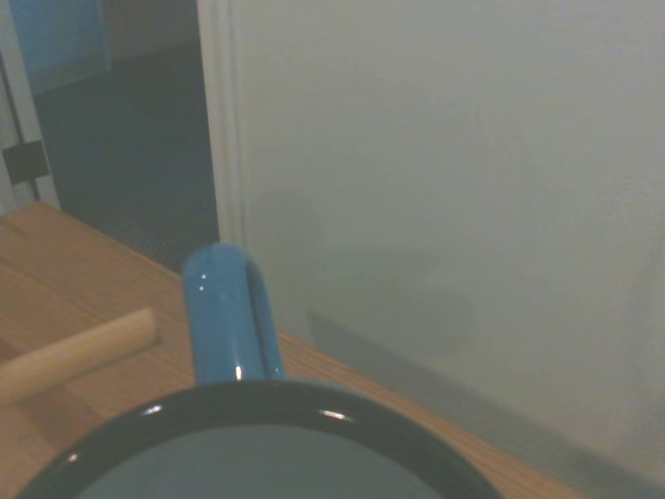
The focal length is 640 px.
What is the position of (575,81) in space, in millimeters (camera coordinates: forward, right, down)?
(503, 190, -134)

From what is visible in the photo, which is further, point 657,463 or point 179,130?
point 179,130

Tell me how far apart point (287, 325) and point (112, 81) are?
187.3 cm

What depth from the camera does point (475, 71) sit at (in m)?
0.545

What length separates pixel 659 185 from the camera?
1.646 ft

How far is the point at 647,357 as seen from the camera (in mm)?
571

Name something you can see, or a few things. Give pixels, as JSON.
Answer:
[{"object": "wooden peg", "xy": [78, 352]}]

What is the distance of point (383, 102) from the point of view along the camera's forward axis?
610mm

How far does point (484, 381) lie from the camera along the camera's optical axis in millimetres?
694

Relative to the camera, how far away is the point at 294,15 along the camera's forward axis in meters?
0.631

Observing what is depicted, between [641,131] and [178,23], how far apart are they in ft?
7.299

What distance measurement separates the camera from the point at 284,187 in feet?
2.441

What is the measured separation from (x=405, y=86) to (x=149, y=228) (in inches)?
45.80

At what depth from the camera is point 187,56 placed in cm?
251.1

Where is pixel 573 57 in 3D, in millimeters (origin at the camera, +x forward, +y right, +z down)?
(496, 186, -151)

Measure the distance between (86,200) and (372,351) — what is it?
121.4 centimetres

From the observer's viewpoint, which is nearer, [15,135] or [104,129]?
[15,135]
